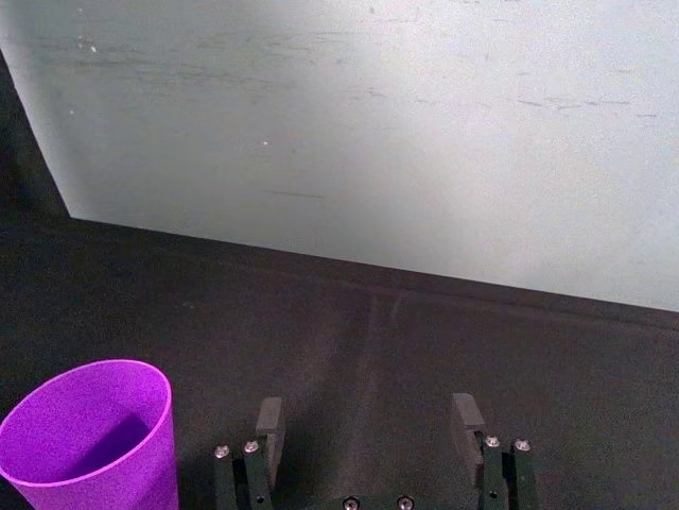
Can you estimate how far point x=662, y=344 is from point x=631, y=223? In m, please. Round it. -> 0.36 m
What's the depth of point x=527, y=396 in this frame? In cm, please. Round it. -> 30 cm
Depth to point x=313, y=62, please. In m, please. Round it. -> 0.64 m
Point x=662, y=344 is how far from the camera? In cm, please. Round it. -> 35 cm
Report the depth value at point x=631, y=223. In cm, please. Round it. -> 64 cm
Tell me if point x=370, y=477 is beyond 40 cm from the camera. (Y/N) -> N
